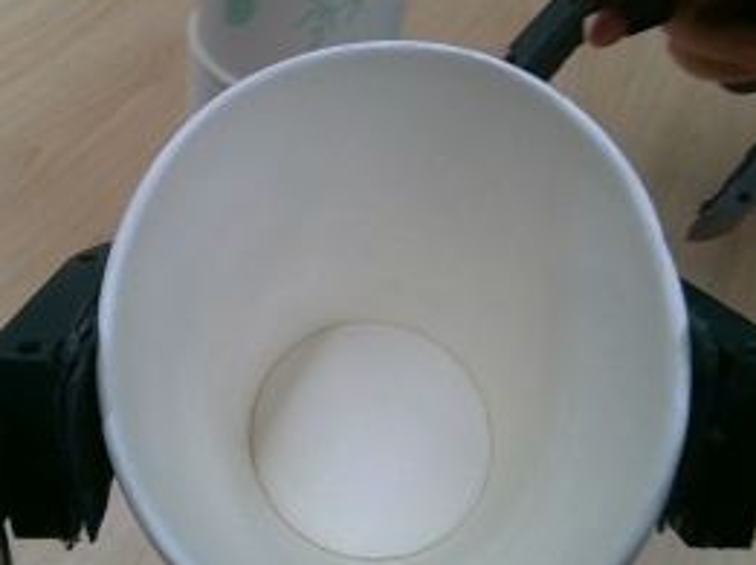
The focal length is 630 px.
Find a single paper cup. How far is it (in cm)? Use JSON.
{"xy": [392, 328], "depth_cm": 13.4}
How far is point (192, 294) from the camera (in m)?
0.09
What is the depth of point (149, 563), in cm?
20.4
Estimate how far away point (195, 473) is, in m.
0.08
